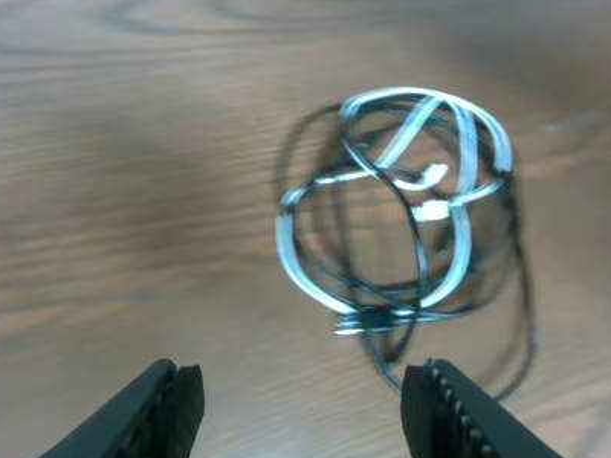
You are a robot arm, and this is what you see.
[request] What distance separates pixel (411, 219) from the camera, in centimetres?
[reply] 39.8 centimetres
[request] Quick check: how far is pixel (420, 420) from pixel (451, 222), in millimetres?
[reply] 351 millimetres
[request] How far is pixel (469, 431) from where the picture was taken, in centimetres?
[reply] 6.8 centimetres
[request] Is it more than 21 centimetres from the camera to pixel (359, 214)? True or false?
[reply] true
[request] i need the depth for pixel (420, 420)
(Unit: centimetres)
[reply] 7.1 centimetres
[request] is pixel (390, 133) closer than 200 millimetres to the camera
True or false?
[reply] false
